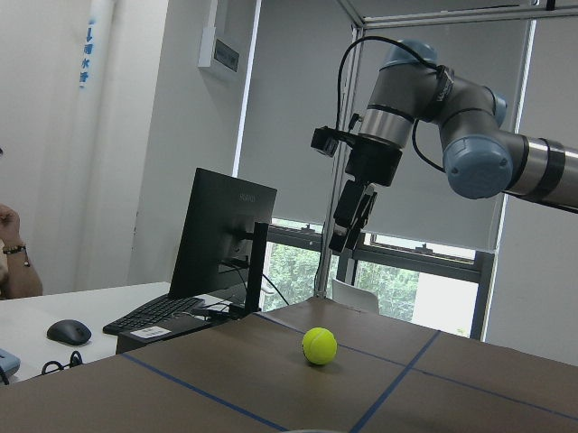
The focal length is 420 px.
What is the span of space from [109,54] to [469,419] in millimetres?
2314

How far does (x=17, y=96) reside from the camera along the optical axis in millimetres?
2089

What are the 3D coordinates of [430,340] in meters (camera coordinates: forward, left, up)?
(1.086, -0.366, -0.317)

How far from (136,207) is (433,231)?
62.95 inches

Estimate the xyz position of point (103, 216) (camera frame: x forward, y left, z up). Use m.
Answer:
(2.211, 0.979, 0.007)

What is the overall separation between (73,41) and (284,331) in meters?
2.062

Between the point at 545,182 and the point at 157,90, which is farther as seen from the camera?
the point at 157,90

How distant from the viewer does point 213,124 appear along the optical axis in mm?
2542

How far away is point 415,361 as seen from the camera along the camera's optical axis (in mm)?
909

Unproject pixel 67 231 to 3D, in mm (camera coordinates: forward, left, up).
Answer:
(2201, 1165, -69)

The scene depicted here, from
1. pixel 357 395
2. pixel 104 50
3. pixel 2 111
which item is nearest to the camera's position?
pixel 357 395

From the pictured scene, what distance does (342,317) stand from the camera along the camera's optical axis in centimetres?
117.5

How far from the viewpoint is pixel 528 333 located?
208.5 centimetres

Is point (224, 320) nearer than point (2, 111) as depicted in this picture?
Yes

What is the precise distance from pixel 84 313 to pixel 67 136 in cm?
138.4

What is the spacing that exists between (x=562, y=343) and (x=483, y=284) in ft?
1.483

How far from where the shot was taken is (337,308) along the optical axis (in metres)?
1.287

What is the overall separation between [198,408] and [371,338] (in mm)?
556

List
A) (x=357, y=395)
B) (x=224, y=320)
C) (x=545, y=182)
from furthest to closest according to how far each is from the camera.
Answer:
(x=224, y=320)
(x=357, y=395)
(x=545, y=182)

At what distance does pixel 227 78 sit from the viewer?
2563mm

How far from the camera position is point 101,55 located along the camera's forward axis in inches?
85.40

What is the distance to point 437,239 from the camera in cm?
232.8

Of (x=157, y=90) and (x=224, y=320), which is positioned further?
(x=157, y=90)
